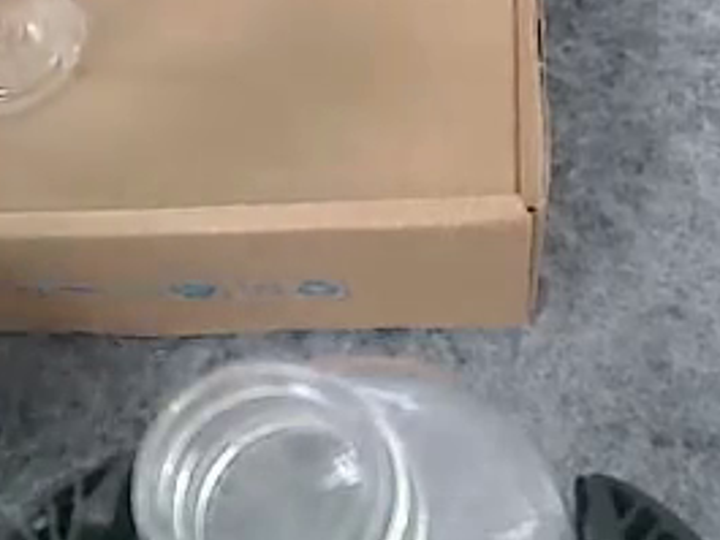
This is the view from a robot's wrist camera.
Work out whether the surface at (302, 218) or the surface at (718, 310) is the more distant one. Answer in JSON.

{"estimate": "surface at (718, 310)"}

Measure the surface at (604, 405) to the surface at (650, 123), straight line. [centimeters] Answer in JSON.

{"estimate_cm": 8.2}

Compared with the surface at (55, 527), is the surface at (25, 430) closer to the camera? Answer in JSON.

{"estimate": false}

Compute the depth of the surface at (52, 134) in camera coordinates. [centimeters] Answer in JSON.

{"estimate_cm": 35.6}

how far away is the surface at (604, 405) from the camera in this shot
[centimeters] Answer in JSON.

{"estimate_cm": 30.4}

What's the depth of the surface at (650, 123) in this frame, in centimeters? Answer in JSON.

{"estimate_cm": 33.5}

